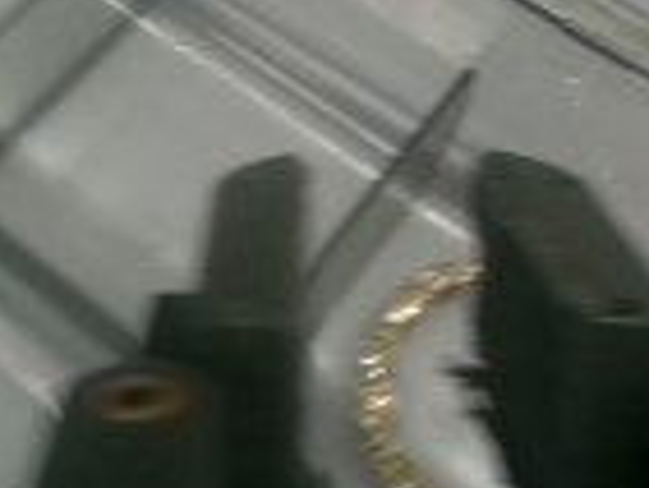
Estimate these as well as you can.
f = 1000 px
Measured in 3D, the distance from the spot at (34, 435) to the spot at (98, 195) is 3.8 cm.
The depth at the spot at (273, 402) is 7.3 cm.
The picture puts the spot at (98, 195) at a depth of 15.8 cm.
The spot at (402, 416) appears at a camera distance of 14.6 cm.
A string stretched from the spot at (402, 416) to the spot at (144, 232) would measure 4.8 cm.
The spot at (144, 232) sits 15.6 cm from the camera.
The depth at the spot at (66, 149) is 16.1 cm.
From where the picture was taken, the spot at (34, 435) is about 14.5 cm away.
